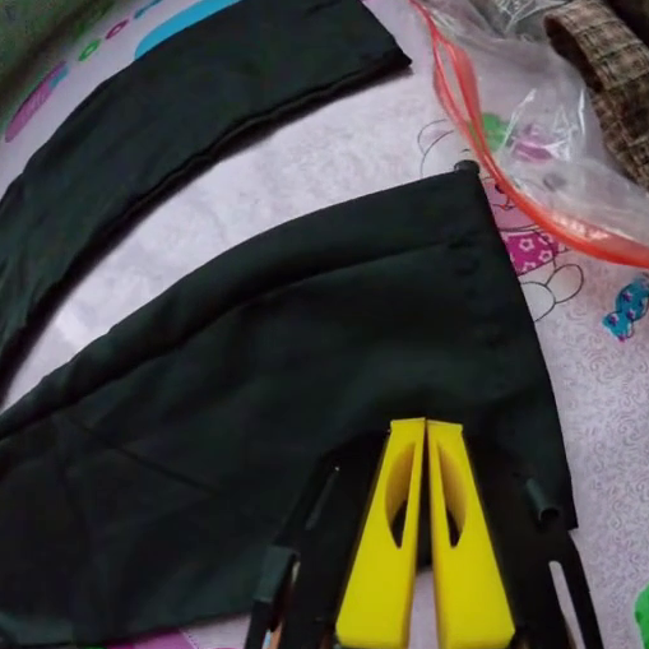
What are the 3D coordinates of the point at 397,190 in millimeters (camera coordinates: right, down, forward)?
(36, -75, 192)

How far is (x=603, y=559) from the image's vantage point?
0.120 m

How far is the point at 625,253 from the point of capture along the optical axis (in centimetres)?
12.6

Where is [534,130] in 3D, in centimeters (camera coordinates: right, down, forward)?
(11.3, -12.4, 17.7)

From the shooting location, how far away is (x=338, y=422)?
0.176 metres

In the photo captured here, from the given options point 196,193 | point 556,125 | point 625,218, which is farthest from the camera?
point 196,193

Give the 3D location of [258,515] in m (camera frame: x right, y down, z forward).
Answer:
(-0.041, 0.101, 0.179)

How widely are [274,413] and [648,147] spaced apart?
250 mm

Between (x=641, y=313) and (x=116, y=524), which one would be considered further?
(x=116, y=524)

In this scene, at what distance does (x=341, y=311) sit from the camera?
0.605ft

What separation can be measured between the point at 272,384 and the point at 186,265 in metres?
0.098

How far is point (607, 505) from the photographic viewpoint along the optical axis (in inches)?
5.01

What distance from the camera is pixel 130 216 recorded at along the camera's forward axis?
0.828 feet

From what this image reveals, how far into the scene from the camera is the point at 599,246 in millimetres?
135

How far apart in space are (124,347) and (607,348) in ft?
0.923

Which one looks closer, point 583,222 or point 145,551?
point 583,222

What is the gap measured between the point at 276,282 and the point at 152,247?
0.106 metres

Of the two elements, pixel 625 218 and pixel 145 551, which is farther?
pixel 145 551

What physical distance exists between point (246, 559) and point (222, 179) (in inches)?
9.14

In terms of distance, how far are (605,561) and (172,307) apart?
0.287 meters

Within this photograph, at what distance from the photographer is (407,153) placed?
0.660ft

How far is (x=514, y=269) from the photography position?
0.166m

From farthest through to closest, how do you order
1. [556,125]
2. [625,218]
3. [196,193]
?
[196,193], [556,125], [625,218]
